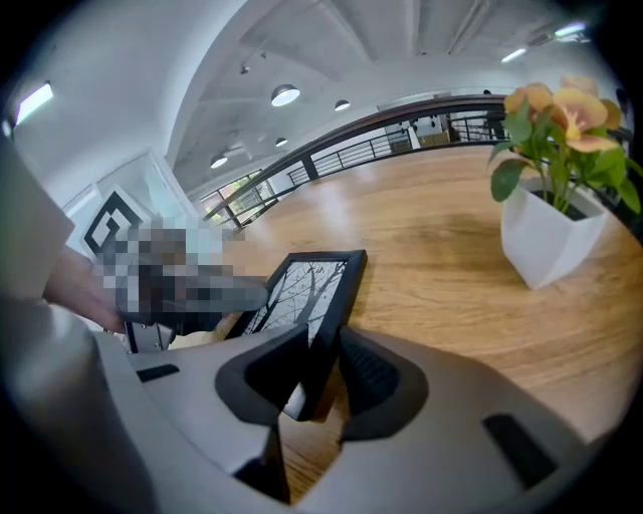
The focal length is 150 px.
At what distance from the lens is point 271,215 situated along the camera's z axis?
538mm

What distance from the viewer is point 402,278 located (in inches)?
4.99

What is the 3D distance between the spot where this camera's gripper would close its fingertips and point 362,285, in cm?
6.0

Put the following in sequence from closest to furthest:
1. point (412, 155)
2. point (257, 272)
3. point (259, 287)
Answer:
point (259, 287) < point (257, 272) < point (412, 155)

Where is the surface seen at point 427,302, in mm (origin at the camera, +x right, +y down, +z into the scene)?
(80, 39, 100)

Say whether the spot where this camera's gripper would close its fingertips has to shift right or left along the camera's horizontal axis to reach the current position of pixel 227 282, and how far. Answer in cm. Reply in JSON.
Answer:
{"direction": "left", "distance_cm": 7.9}

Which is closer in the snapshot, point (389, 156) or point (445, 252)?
point (445, 252)

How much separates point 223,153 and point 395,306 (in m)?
5.401

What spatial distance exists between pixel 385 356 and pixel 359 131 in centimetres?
93.1

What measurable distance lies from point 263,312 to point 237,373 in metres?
0.105

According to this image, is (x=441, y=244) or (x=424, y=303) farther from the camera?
(x=441, y=244)

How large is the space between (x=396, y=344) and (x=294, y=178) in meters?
6.796

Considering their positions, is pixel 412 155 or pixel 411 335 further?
pixel 412 155

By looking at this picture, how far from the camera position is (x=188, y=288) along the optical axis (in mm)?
99

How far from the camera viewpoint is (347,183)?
1.571 feet

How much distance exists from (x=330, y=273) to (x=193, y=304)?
0.420 ft

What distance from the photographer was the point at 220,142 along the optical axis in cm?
317.6

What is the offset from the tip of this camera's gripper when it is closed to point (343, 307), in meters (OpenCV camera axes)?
(0.024, -0.007, 0.016)

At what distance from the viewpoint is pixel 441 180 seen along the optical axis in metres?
0.248

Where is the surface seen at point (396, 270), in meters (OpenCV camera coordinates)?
(0.070, 0.017, 0.137)

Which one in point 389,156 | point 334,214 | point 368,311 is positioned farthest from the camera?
point 389,156

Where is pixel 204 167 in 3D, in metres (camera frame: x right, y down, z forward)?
(-3.351, -2.423, 3.294)

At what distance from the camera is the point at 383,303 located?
11.6 centimetres

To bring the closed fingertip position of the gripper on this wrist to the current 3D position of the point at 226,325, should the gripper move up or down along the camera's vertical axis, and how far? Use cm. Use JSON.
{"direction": "down", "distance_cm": 4.0}

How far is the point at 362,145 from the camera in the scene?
469.2 centimetres

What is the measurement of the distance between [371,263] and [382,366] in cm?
10.9

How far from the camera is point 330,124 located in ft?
14.278
